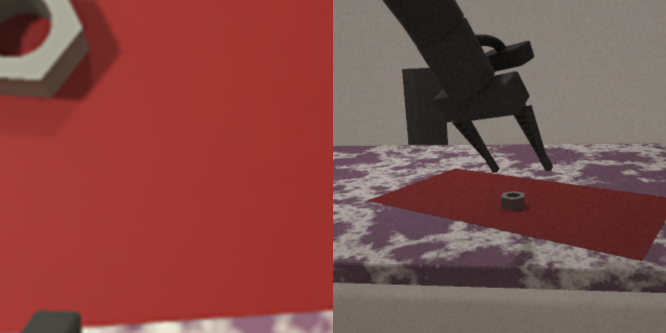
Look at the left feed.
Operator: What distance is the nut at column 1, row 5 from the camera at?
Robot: 24.1 cm, roughly.
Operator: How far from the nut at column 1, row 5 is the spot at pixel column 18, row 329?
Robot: Straight line: 10.9 cm.
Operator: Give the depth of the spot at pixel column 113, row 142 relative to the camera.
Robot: 24.2 cm.
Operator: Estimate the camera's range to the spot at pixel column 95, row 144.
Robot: 24.2 cm, roughly.
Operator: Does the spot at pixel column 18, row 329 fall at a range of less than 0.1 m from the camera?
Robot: no
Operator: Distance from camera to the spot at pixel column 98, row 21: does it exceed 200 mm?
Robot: yes
